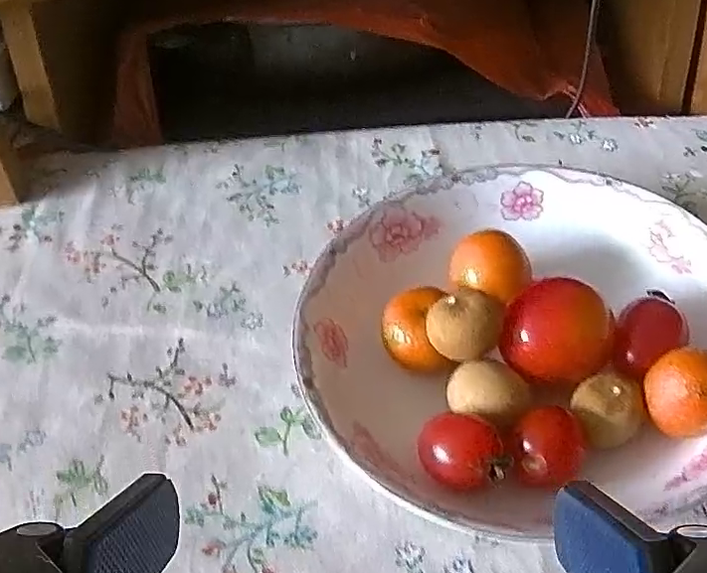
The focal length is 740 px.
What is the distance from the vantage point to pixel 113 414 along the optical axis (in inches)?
11.37

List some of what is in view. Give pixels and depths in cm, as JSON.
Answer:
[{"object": "flowered table", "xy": [55, 346], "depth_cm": 31.8}]

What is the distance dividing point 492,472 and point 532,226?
0.138 metres

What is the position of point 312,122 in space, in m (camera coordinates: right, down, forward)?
(-0.026, -0.106, 0.473)

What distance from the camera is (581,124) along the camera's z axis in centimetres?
40.6

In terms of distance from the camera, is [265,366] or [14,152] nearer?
[265,366]

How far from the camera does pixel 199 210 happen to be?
38.8 centimetres

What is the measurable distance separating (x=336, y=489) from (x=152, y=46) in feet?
1.059

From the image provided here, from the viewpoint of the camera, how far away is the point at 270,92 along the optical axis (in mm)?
496

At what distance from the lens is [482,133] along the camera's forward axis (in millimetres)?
410

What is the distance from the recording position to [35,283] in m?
0.350

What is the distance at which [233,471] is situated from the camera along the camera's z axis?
267mm

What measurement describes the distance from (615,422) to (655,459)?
0.074 ft

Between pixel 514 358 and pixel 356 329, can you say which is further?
pixel 356 329

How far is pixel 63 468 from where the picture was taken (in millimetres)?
269

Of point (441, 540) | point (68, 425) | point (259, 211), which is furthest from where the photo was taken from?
point (259, 211)

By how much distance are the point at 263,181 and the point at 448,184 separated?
0.119 metres

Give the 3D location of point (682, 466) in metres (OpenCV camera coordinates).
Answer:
(0.112, 0.061, 0.232)
